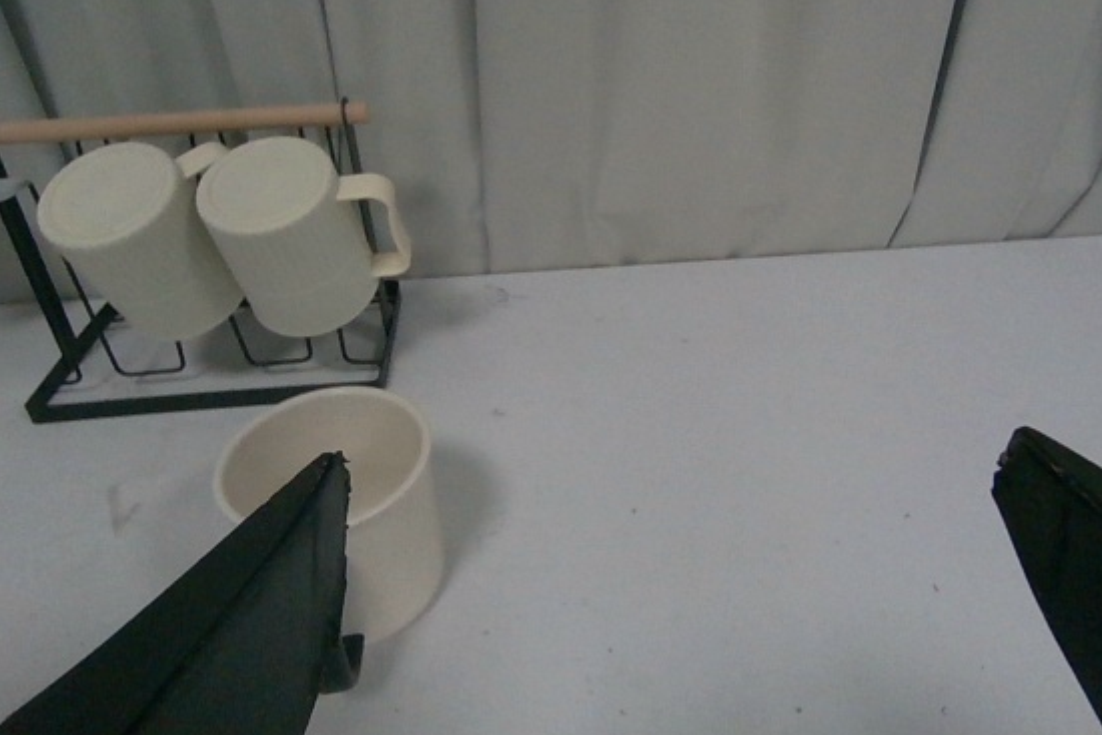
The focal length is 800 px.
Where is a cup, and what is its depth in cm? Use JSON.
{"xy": [119, 213], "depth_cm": 41.5}
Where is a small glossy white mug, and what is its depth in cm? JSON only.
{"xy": [275, 203], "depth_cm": 42.3}
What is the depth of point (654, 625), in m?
0.37
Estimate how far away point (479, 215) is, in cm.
61.3
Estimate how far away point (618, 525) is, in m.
0.42
